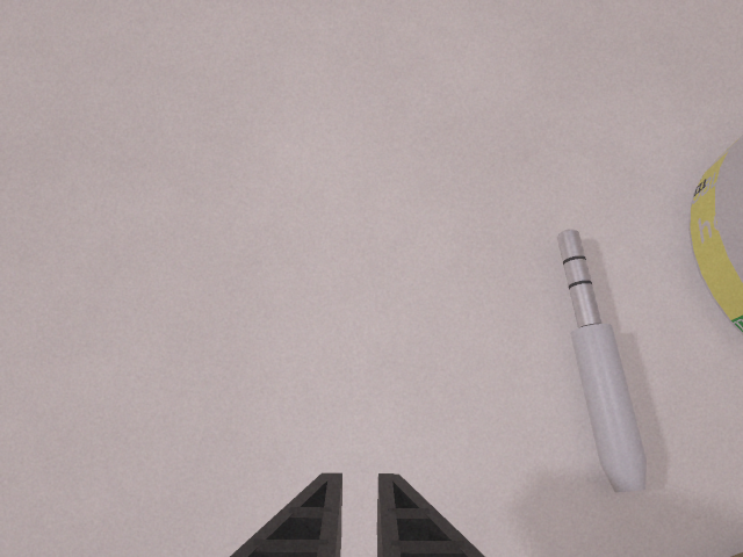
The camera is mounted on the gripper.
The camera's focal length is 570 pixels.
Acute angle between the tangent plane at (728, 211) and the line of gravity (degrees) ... 0
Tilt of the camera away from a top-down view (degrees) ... 23
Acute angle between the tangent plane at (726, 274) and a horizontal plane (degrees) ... 90
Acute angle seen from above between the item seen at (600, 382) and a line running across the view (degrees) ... 85
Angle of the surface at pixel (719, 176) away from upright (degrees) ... 0
